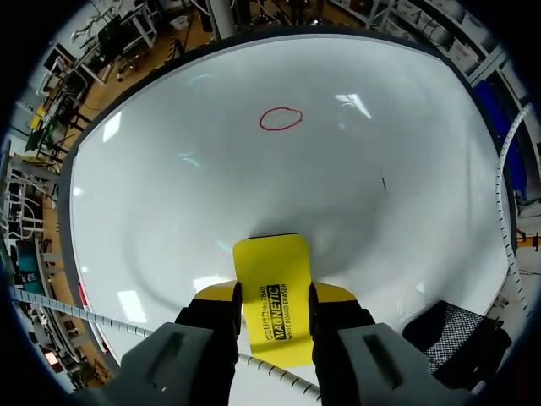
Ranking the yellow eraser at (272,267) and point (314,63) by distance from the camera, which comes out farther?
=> point (314,63)
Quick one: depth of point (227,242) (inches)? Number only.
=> 5.4
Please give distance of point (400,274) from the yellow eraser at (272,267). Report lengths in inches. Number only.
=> 4.9
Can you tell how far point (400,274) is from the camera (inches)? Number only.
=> 5.0
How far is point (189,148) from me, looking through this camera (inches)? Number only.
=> 5.9
